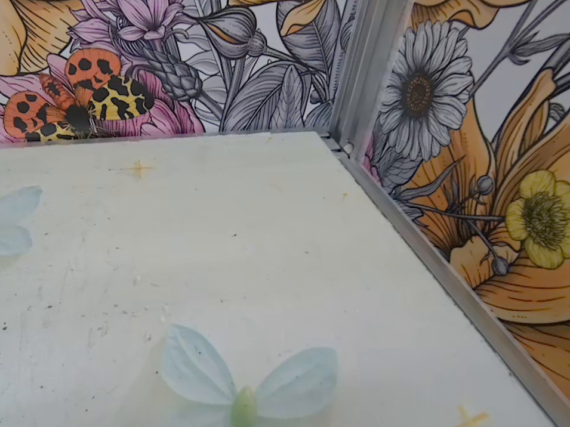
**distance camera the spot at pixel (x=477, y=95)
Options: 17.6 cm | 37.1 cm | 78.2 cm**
37.1 cm

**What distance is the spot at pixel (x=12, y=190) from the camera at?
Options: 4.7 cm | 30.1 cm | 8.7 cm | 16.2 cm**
30.1 cm

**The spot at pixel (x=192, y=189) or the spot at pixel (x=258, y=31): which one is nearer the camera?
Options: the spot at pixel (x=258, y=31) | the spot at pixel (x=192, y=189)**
the spot at pixel (x=192, y=189)

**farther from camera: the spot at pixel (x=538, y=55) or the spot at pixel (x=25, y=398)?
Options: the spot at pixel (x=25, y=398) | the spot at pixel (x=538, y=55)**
the spot at pixel (x=538, y=55)

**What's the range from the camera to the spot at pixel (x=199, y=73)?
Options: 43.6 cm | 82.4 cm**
43.6 cm

